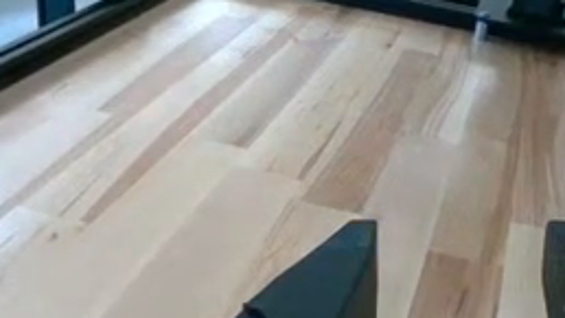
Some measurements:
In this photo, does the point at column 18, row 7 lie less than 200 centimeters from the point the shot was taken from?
nope
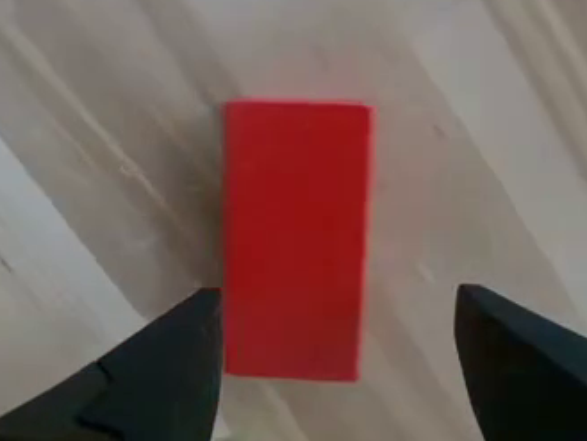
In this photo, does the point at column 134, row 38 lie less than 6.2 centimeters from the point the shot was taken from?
nope
